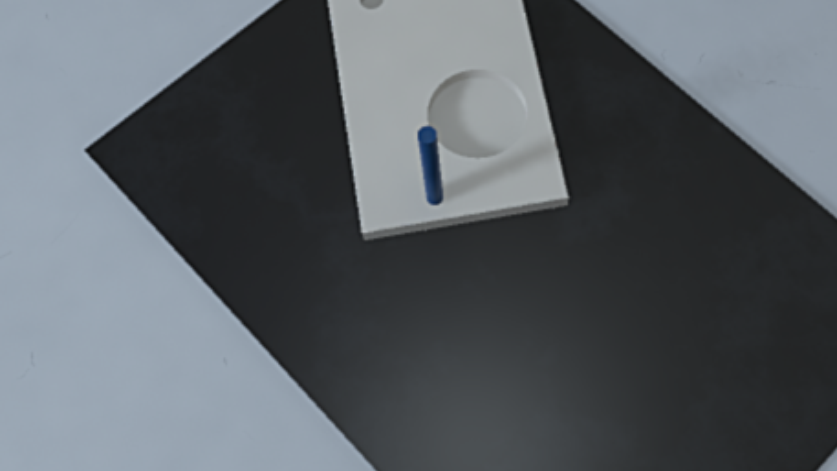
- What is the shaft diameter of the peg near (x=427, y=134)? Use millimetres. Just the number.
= 7
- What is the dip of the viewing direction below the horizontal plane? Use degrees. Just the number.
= 68
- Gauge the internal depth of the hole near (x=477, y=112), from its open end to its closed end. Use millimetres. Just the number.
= 7
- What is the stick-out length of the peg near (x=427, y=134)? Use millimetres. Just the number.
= 56
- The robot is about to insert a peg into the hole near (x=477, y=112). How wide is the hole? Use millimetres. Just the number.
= 42
